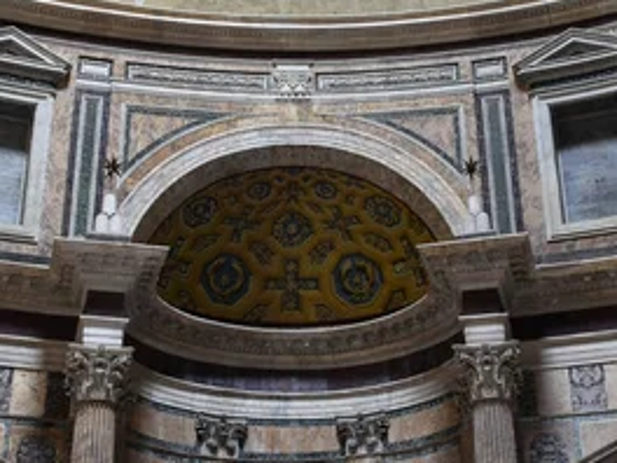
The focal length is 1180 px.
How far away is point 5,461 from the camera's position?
16.5 m

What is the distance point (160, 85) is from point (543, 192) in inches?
258

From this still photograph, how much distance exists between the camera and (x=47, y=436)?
17.1 meters

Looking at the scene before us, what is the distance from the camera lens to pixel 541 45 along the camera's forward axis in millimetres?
19499

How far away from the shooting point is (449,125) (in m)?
19.5

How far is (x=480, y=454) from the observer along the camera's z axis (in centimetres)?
1629

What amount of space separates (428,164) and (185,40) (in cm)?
469

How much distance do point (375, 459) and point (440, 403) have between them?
1.47 metres

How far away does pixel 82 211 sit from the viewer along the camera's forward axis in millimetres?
18434

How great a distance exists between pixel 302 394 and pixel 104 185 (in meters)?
4.80

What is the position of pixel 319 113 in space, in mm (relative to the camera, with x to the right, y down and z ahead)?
(177, -1996, 19940)

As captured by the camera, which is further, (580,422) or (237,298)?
(237,298)

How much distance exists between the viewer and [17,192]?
18.7 metres

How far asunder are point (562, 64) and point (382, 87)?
9.92 ft

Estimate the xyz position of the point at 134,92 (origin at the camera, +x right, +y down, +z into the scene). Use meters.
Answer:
(-2.89, -2.31, 19.55)

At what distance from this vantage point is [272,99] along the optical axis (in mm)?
20042

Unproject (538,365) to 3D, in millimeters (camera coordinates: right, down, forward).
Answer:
(3371, 1963, 17496)

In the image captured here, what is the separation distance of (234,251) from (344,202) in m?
2.07

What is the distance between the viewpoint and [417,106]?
19774 millimetres
